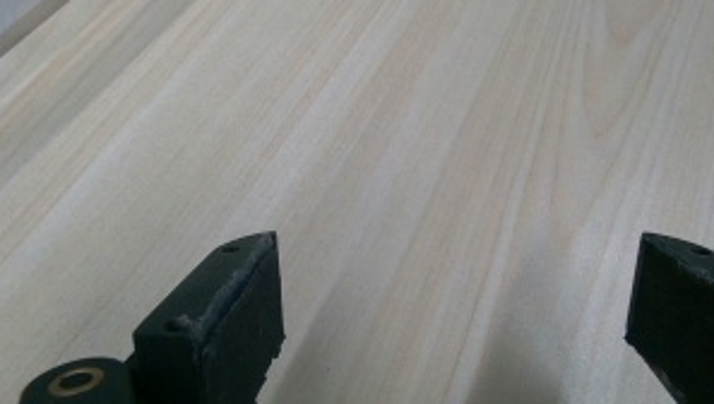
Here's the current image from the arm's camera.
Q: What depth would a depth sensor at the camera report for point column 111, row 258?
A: ~0.13 m.
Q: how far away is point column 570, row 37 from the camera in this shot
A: ~0.17 m.
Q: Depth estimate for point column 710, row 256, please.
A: ~0.08 m.
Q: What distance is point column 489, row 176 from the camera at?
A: ~0.14 m.
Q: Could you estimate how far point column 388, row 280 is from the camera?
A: ~0.13 m.
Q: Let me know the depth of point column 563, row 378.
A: ~0.11 m.
